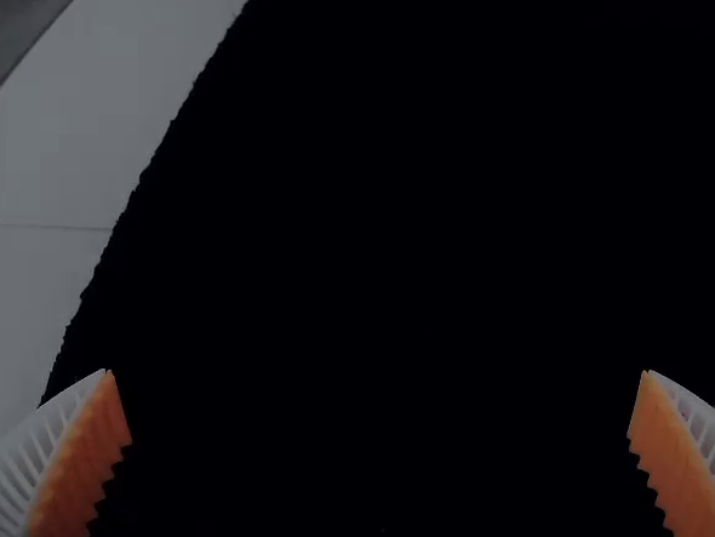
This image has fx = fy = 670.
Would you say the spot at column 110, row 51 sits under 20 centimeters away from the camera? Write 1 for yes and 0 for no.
0
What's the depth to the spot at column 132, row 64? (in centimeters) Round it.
42
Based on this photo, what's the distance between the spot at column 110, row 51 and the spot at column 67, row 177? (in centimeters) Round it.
14
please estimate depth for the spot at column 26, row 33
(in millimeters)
2080
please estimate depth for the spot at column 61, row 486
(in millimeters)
94
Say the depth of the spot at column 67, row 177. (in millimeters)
357
